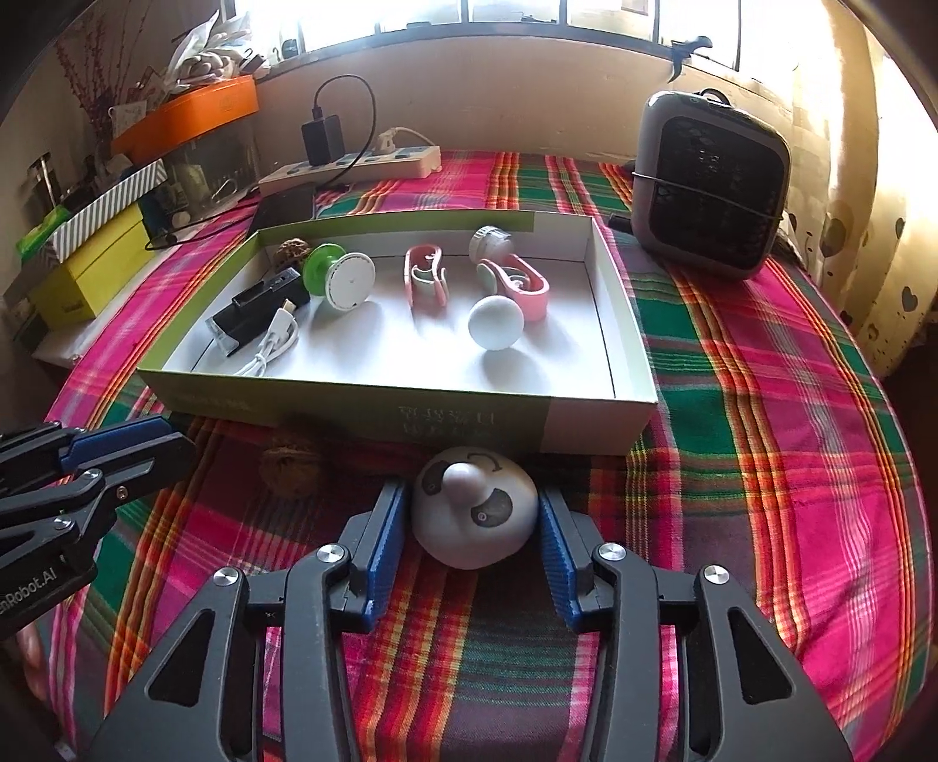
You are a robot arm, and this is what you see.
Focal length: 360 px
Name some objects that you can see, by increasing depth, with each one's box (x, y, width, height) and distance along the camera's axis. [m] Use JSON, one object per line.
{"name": "white ball", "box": [441, 462, 47, 46], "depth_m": 0.105}
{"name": "shallow cardboard box", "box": [139, 210, 518, 245], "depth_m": 0.158}
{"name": "white ball", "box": [468, 295, 57, 56], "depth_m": 0.159}
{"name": "gray portable fan heater", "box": [631, 91, 159, 188], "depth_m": 0.167}
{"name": "white cable", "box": [235, 300, 63, 77], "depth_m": 0.176}
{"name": "black plastic device", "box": [206, 267, 104, 89], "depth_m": 0.178}
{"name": "pink clip", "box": [478, 254, 71, 68], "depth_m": 0.187}
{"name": "pink clip", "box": [403, 244, 45, 64], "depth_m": 0.197}
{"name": "white power strip", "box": [259, 145, 182, 51], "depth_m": 0.347}
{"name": "black power adapter", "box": [301, 106, 44, 61], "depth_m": 0.350}
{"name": "white cable", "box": [373, 127, 62, 28], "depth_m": 0.368}

